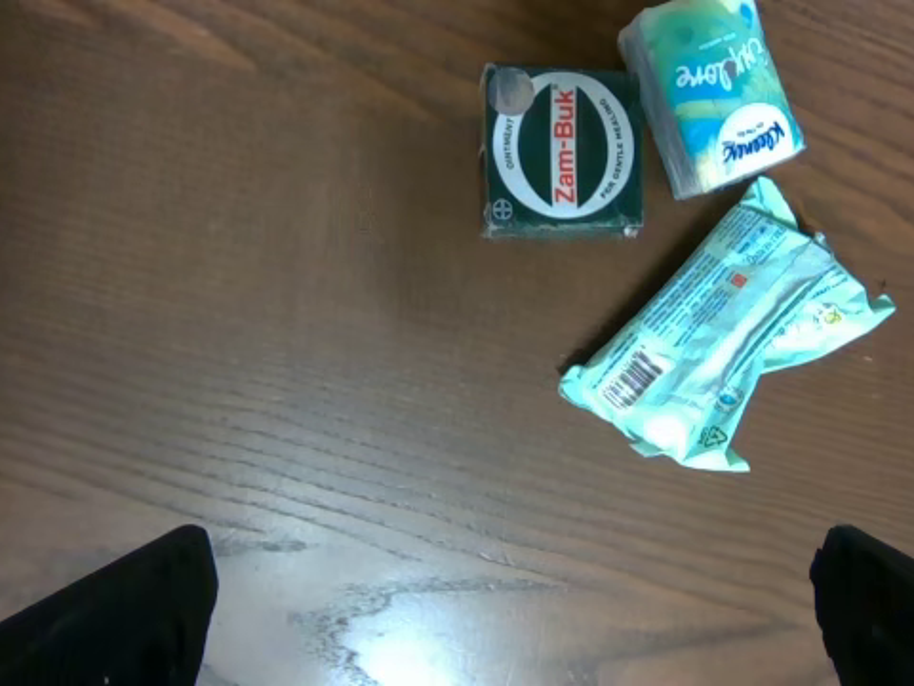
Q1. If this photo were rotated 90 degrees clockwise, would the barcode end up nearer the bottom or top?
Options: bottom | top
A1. bottom

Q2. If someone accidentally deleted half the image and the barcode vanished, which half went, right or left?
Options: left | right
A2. right

